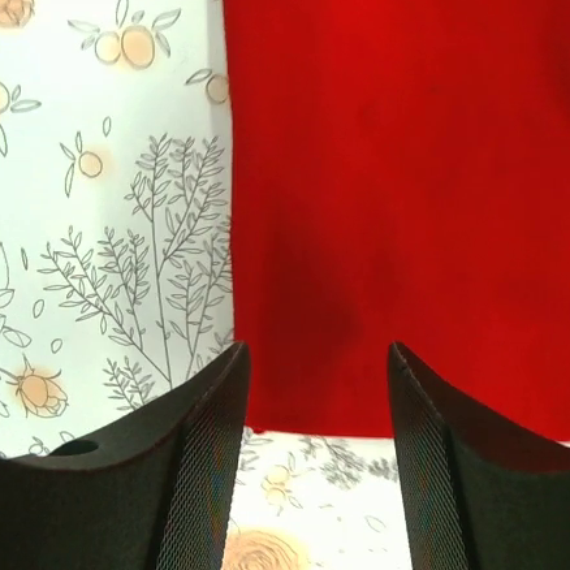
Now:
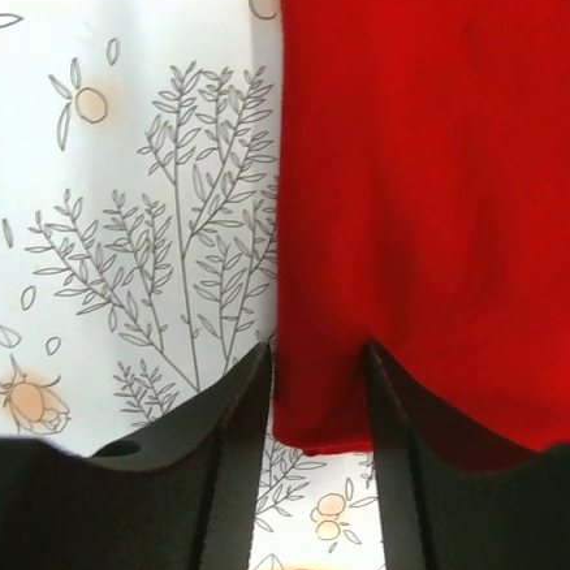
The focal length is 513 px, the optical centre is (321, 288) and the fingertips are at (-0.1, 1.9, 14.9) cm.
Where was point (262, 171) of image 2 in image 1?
[217, 211]
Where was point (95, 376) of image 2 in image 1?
[89, 370]
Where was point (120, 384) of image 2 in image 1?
[108, 376]
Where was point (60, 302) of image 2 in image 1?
[63, 311]
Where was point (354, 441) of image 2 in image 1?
[298, 423]
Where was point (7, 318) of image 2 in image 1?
[21, 324]
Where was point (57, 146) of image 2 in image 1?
[64, 194]
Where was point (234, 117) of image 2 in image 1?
[196, 172]
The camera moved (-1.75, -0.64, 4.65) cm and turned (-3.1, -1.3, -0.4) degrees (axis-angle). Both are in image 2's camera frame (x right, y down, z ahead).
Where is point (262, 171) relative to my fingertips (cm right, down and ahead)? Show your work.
Match in image 1: (217, 211)
Lens distortion: small
Without the rotation = (217, 211) rotated by (3.1, 1.3, 0.4) degrees = (229, 182)
Shift in x = 229 − 262 = -33 px
Pixels from centre = 229 − 321 = -92 px
Depth = (focal length × move right − pixels from centre × move ahead) ÷ shift = (513 × (-1.75) − (-92) × 4.65) ÷ (-33) = (-897.75 − (-427.8)) ÷ (-33) = -469.95 ÷ (-33) = 14.2 cm
Right of the camera = (x − centre x) × depth ÷ focal length = (262 − 321) × 14.2 ÷ 513 = -1.6 cm
Down from the camera = (y − centre y) × depth ÷ focal length = (171 − 288) × 14.2 ÷ 513 = -3.2 cm
From the fingertips = (right, down, depth) − fingertips = (-1.6, -3.2, 14.2) − (-0.1, 1.9, 14.9) = (-1.5, -5.1, -0.7) cm
Between the fingers? no
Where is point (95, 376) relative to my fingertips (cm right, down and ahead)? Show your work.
Match in image 1: (89, 370)
Lens distortion: small
Without the rotation = (89, 370) rotated by (3.1, 1.3, 0.4) degrees = (104, 340)
Shift in y = 340 − 376 = -36 px
Pixels from centre = 340 − 288 = 52 px
Depth = (focal length × move down − pixels from centre × move ahead) ÷ shift = (513 × (-0.64) − 52 × 4.65) ÷ (-36) = (-328.32 − 241.8) ÷ (-36) = -570.12 ÷ (-36) = 15.8 cm
Right of the camera = (x − centre x) × depth ÷ focal length = (95 − 321) × 15.8 ÷ 513 = -7.0 cm
Down from the camera = (y − centre y) × depth ÷ focal length = (376 − 288) × 15.8 ÷ 513 = 2.7 cm
From the fingertips = (right, down, depth) − fingertips = (-7.0, 2.7, 15.8) − (-0.1, 1.9, 14.9) = (-6.9, 0.8, 0.9) cm
Between the fingers? no
